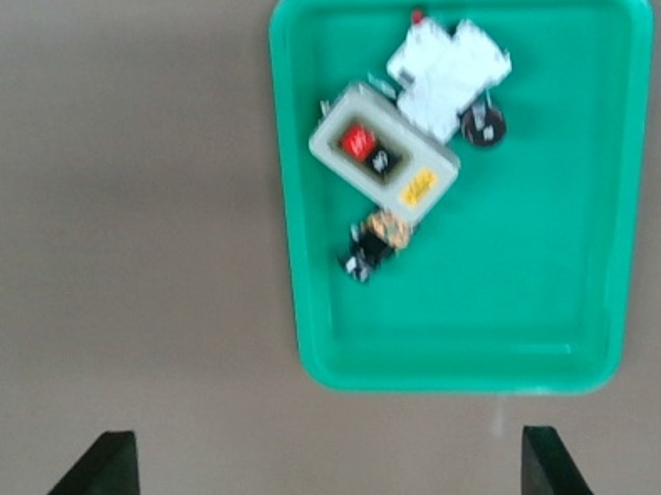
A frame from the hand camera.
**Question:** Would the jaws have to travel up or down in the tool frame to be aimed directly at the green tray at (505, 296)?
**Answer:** down

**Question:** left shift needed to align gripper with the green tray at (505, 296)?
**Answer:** no

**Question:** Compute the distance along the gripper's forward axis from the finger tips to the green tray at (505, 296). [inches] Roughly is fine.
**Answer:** 15

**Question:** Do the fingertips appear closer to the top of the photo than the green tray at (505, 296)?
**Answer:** no

